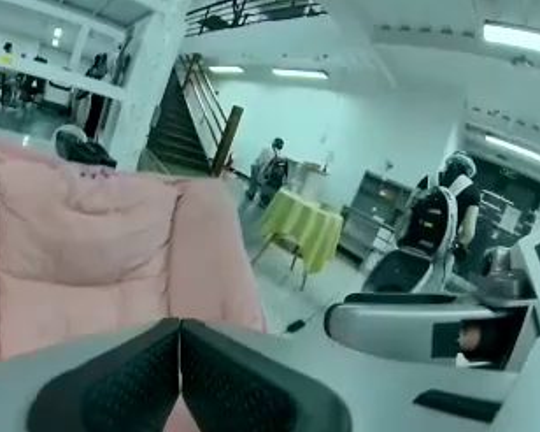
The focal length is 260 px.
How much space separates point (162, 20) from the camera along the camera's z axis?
0.925 m

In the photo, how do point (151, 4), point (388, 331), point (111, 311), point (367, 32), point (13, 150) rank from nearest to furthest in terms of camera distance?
point (388, 331)
point (13, 150)
point (111, 311)
point (151, 4)
point (367, 32)

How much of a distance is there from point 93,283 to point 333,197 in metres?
4.204

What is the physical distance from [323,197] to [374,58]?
2163 millimetres

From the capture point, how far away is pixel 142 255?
48.3cm

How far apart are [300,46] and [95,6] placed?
360.8 centimetres

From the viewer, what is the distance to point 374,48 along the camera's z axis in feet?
9.653

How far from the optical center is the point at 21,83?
10.590ft

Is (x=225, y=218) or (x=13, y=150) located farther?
(x=225, y=218)

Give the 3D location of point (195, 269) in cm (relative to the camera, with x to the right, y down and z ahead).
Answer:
(-15.3, 11.6, 54.4)

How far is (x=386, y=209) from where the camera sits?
3.986 m

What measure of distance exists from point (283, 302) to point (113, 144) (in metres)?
1.811

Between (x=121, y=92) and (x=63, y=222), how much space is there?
2.756ft

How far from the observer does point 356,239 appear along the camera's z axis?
4.059 meters

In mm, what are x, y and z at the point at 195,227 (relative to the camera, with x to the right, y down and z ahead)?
(-162, 27, 570)

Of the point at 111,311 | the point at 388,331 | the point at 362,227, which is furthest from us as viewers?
the point at 362,227

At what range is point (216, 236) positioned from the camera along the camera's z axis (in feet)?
1.890

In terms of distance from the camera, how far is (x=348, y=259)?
12.929ft

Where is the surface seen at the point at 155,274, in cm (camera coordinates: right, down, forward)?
(-23.3, 12.9, 51.3)

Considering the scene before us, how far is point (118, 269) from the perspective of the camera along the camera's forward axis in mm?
442

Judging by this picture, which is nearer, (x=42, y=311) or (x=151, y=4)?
(x=42, y=311)

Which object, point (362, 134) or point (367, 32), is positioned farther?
point (362, 134)

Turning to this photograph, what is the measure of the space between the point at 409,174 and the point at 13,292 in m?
4.346
